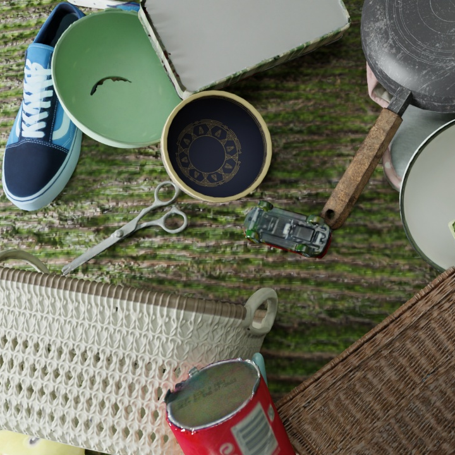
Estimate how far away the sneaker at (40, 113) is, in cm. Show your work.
Edge pixels: (71, 3), (26, 210)
True size across the line of sight ≈ 23.6 cm
Size in pixels = √((71 - 26)² + (210 - 3)²) = 212 px
Focal length ≈ 580 px
Depth = focal length × true size / size in pixels = 580 × 23.6 / 212 = 64.6 cm
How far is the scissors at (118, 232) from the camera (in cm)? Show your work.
Edge pixels: (64, 275), (172, 181)
True size across the line of sight ≈ 15.4 cm
Size in pixels = √((172 - 64)² + (275 - 181)²) = 143 px
Depth = focal length × true size / size in pixels = 580 × 15.4 / 143 = 62.5 cm
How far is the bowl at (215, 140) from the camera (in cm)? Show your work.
Edge pixels: (160, 146), (271, 146)
True size across the line of sight ≈ 11.7 cm
Size in pixels = 271 - 160 = 111 px
Depth = focal length × true size / size in pixels = 580 × 11.7 / 111 = 61.1 cm
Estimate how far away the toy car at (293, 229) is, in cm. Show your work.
Edge pixels: (245, 218), (331, 241)
True size across the line of sight ≈ 9.0 cm
Size in pixels = √((331 - 245)² + (241 - 218)²) = 89 px
Depth = focal length × true size / size in pixels = 580 × 9.0 / 89 = 58.7 cm
